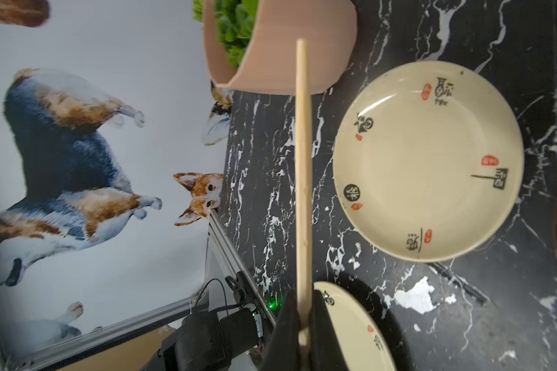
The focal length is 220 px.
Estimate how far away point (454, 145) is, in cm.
16.6
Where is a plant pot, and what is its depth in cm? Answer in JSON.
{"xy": [306, 7], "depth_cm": 17.4}
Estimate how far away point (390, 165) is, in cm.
20.5
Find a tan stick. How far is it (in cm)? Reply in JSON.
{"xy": [304, 339], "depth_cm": 6.8}
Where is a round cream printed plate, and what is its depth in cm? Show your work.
Position in the image: (428, 159)
Edges: (333, 161), (523, 161)
Size in the image = 523 - 333 = 190 px
True size ≈ 14.8 cm
Distance from the camera = focal length · true size / size in the image = 220 · 14.8 / 190 = 17.1 cm
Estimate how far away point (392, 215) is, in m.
0.206
